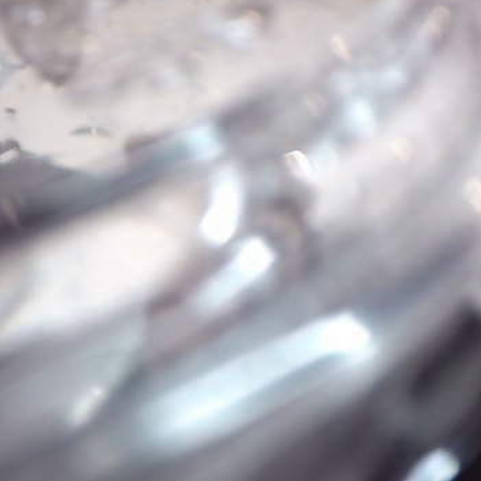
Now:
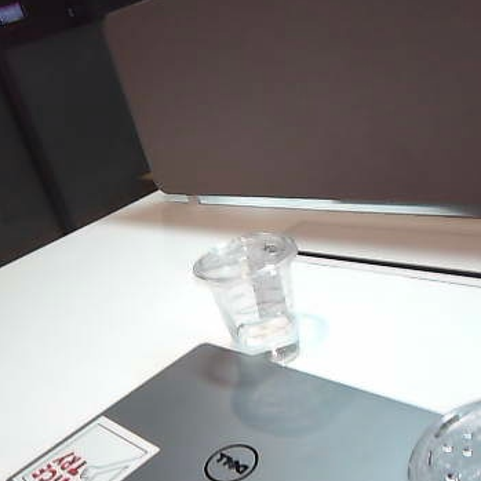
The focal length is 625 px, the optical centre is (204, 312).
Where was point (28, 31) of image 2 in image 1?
out of view
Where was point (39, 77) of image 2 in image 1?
out of view
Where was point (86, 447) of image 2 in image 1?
out of view
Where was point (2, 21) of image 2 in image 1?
out of view
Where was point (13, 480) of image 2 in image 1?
out of view
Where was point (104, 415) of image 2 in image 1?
out of view
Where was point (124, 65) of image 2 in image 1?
out of view
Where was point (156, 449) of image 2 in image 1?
out of view
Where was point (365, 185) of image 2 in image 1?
out of view
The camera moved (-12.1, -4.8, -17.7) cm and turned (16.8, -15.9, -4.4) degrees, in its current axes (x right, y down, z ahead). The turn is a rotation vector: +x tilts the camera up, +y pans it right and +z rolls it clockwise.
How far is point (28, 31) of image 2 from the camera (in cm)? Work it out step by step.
In image 1: out of view, so can't triangulate
Depth ~ 326.0 cm
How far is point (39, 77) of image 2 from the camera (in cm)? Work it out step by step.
In image 1: out of view, so can't triangulate
Depth ~ 334.9 cm
